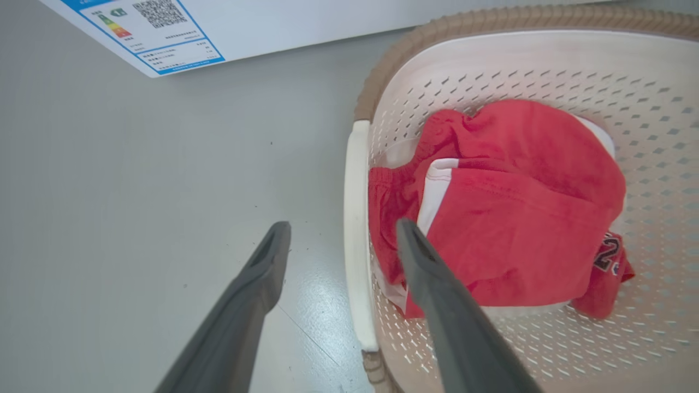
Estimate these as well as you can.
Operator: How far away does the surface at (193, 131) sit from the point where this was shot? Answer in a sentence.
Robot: That's 0.296 m.
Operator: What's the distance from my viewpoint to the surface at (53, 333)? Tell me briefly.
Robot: Roughly 0.293 m.
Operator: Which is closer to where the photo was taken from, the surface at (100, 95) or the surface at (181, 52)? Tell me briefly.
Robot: the surface at (181, 52)
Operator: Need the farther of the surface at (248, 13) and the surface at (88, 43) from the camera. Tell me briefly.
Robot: Farther: the surface at (88, 43)
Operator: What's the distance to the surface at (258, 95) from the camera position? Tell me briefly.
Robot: Roughly 0.294 m from the viewpoint.
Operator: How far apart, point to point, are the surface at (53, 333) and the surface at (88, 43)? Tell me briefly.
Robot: approx 0.347 m
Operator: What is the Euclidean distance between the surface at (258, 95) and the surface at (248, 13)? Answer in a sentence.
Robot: They're about 0.092 m apart.
